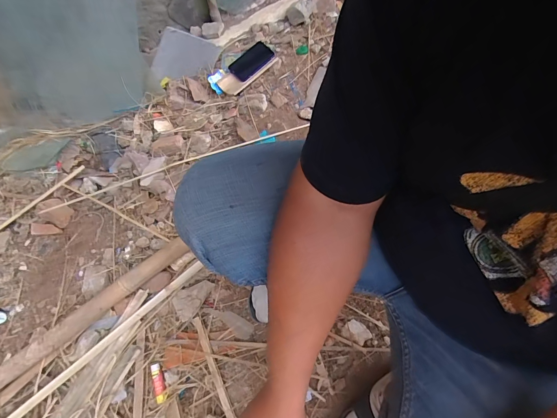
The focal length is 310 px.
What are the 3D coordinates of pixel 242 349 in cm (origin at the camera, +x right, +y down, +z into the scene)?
(-7.8, 30.4, 67.8)

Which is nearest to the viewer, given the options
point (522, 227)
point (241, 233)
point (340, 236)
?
point (522, 227)

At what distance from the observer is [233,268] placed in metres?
0.39

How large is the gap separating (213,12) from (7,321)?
39.66 inches

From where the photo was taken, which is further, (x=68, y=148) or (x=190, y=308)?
(x=68, y=148)

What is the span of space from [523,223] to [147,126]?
3.076 feet

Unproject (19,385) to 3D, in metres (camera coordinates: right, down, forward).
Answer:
(-0.527, 0.360, 0.640)

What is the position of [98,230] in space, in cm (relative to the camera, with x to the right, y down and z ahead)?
(-46.4, 5.5, 81.0)

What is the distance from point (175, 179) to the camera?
2.709 ft

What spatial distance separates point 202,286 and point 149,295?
0.12 metres

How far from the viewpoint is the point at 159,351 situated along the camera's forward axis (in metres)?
0.67

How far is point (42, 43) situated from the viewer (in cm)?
80.5

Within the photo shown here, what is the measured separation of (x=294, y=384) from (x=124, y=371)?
1.504ft

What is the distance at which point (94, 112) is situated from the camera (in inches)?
37.25

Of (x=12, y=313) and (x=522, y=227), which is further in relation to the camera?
(x=12, y=313)

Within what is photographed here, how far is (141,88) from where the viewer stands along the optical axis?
3.125ft

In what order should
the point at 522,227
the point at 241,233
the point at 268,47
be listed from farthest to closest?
the point at 268,47, the point at 241,233, the point at 522,227

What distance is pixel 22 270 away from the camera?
0.77 m

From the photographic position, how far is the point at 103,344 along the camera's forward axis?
66.1 cm

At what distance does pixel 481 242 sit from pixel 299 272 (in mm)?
163

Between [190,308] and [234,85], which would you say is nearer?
[190,308]

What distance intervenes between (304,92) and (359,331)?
70.5 cm

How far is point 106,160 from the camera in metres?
0.90
